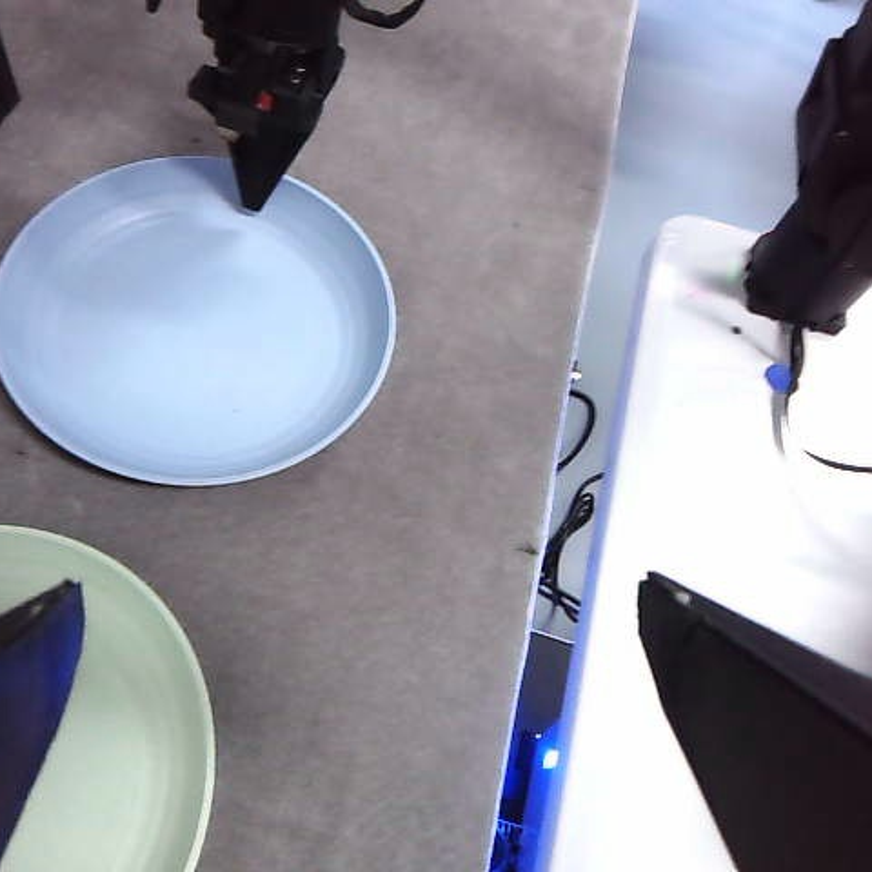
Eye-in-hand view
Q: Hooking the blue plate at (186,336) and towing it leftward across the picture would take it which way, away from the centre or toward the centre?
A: Away from the centre.
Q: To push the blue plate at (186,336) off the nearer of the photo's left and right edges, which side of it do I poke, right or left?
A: Right.
